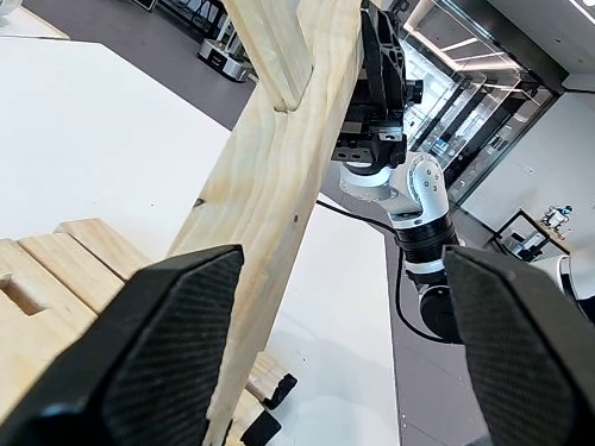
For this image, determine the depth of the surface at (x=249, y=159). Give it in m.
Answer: 0.149 meters
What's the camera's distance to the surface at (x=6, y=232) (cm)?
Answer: 31.5 centimeters
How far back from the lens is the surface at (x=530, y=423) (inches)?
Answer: 2.2 inches
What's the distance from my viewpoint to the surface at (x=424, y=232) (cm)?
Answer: 35.9 centimeters
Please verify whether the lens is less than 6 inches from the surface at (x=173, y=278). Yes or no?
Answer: yes
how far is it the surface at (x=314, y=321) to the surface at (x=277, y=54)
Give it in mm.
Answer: 338 millimeters
